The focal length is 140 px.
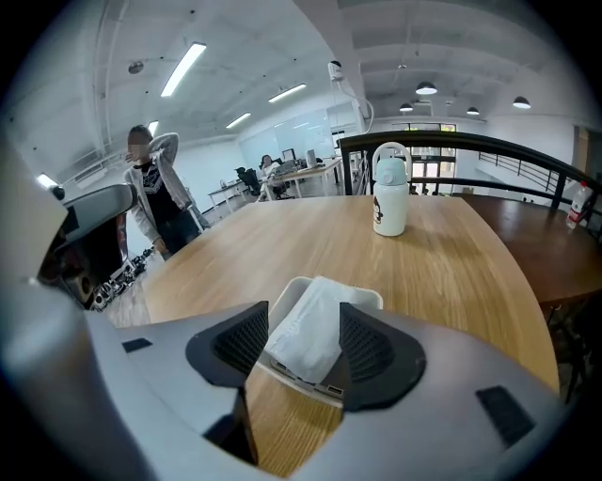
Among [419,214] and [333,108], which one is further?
[333,108]

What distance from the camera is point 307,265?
12.76 inches

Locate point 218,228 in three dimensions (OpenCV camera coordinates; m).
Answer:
(-0.430, -0.040, 0.684)

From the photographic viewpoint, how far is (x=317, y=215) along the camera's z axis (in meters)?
0.53

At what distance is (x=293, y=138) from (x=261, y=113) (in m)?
1.65

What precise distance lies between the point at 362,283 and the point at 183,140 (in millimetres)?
6426

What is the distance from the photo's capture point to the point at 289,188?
3.22m

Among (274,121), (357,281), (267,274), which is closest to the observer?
(357,281)

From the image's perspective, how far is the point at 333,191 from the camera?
10.819 feet

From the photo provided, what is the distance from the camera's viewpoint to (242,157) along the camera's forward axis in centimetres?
560.4

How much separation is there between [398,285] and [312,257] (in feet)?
0.64

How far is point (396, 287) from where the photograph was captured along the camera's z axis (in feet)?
0.71

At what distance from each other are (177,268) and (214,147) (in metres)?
6.26

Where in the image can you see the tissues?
[306, 323]

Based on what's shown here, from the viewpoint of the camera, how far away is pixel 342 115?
3825mm

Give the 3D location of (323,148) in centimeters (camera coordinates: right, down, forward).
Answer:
(77.3, -307.0, 449.6)

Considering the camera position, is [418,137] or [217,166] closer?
[418,137]

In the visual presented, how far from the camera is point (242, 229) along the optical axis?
59.3 centimetres
